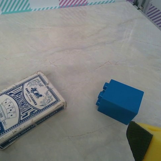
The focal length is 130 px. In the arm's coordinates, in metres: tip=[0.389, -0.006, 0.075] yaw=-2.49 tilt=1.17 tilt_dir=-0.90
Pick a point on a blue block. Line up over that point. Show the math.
Blue block: at (120, 101)
Spot straight below the gripper: (66, 152)
Error right in the picture ≈ 0.061 m
Error up in the picture ≈ 0.043 m
Picture right, in the arm's axes = (cos(yaw), sin(yaw)) = (cos(-2.49), sin(-2.49)) = (-0.795, -0.606)
Picture up, in the arm's axes = (-sin(yaw), cos(yaw)) = (0.606, -0.795)
Move = error right · picture right + error up · picture up = 0.061 · (-0.795, -0.606) + 0.043 · (0.606, -0.795) = (-0.022, -0.071) m
Goal = tip + move = (0.389, -0.006) + (-0.022, -0.071) = (0.367, -0.077) m
Distance to move = √((-0.022)² + (-0.071)²) = 0.074 m
Lined up to begin with (within 0.02 m)? 0.074 ≥ 0.02, so no
